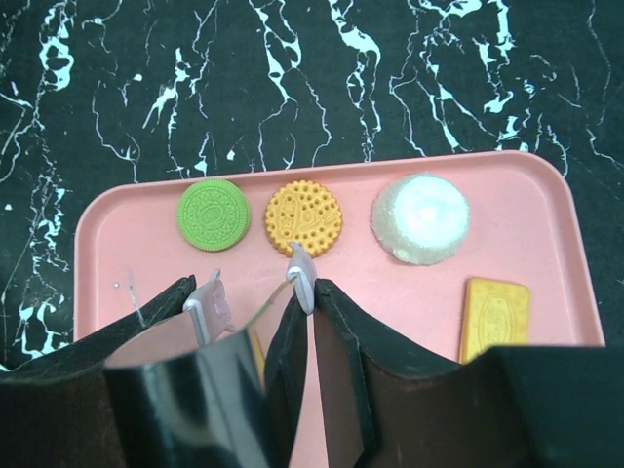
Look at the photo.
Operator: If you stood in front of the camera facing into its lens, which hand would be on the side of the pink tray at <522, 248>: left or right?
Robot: left
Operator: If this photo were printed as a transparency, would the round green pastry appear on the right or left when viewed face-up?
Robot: left
